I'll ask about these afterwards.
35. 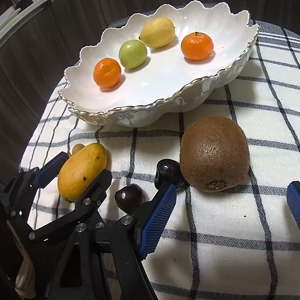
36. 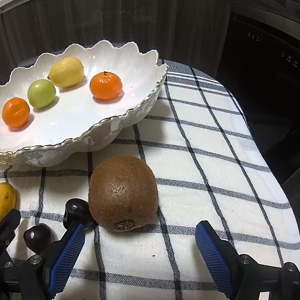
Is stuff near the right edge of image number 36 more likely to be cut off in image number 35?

yes

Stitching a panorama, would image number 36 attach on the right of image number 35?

yes

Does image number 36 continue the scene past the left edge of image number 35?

no

